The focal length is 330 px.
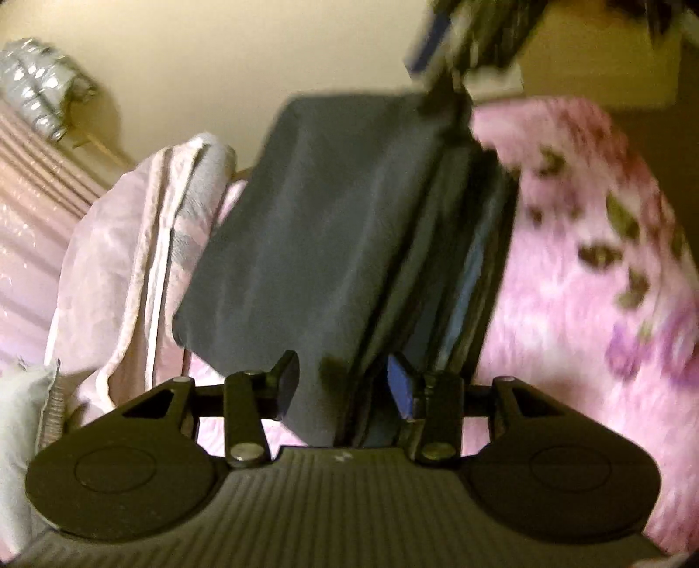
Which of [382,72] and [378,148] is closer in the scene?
[378,148]

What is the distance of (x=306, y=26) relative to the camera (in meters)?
0.94

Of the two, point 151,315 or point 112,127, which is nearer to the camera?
point 151,315

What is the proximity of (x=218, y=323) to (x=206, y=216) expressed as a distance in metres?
0.36

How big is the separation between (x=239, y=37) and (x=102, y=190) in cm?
97.5

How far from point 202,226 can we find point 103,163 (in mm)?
1333

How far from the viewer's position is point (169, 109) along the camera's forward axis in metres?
1.23

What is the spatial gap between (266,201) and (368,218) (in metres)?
0.12

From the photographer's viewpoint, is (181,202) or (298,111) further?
(181,202)

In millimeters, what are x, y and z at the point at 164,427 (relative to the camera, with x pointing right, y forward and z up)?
(-43, 64, -33)

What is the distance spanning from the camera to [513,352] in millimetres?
300

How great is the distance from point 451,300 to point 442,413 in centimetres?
19.6

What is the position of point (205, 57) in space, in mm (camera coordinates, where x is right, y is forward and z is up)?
(-590, 1026, 961)

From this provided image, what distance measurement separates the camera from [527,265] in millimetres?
331

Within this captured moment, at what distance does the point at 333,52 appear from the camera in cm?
104.0

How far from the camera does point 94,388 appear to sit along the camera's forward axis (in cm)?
37.6

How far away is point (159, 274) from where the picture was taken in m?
0.49

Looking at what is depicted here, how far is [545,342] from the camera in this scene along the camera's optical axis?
0.29 meters

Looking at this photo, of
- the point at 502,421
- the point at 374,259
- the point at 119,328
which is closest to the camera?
the point at 502,421

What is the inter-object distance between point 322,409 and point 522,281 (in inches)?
10.09

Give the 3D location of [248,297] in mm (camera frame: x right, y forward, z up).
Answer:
(-85, 278, -8)

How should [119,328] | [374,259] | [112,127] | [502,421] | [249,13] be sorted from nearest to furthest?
[502,421] → [374,259] → [119,328] → [249,13] → [112,127]

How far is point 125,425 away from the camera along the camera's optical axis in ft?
0.20
